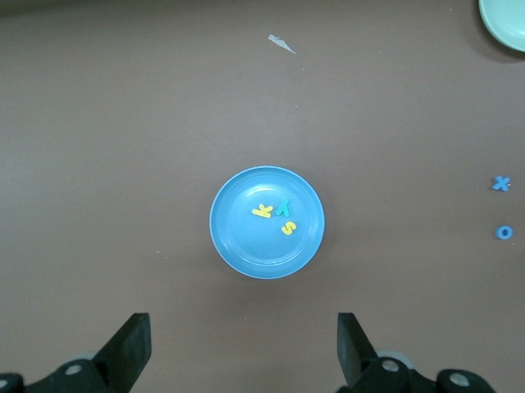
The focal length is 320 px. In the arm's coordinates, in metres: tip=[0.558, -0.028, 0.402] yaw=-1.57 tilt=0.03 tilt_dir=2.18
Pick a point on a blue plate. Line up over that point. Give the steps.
Blue plate: pixel (267, 216)
Where the gripper would land: (265, 211)
Offset right in the picture ≈ 0.002 m
Offset up in the picture ≈ -0.010 m
Picture right, in the arm's axes = (cos(yaw), sin(yaw)) = (cos(-1.57), sin(-1.57)) = (0.001, -1.000)
Picture up, in the arm's axes = (-sin(yaw), cos(yaw)) = (1.000, 0.001)
Move = offset right × picture right + offset up × picture up = 0.002 × (0.001, -1.000) + (-0.010) × (1.000, 0.001) = (-0.010, -0.002) m
Target = tip + move = (0.558, -0.028) + (-0.010, -0.002) = (0.548, -0.030) m
Distance to move = √((-0.010)² + (-0.002)²) = 0.010 m
Lined up before the move (within 0.02 m)? 0.010 < 0.02, so yes
